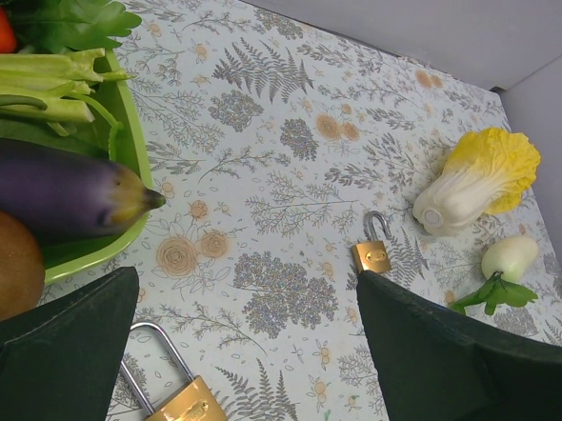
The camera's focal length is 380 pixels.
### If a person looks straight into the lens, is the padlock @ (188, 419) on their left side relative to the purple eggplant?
yes

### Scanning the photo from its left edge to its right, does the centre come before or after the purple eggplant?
after

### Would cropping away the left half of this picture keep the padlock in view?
no

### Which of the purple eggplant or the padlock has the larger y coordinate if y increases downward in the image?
the padlock

